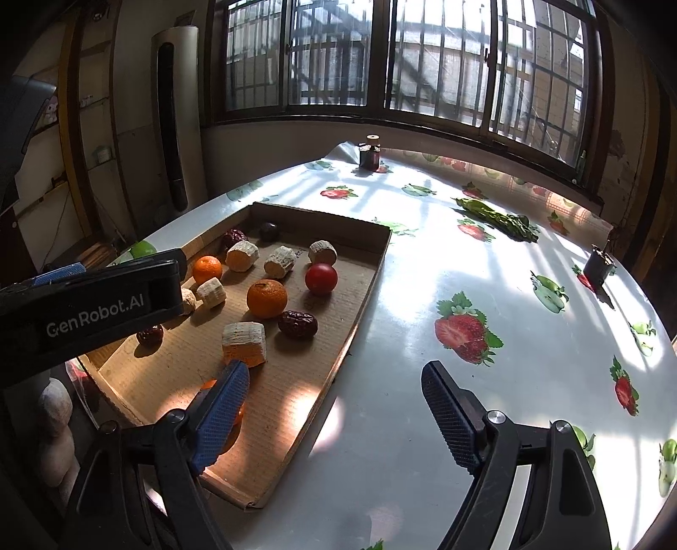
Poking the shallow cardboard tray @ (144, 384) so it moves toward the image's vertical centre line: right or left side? left
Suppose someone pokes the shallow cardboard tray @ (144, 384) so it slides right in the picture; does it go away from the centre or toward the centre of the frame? toward the centre
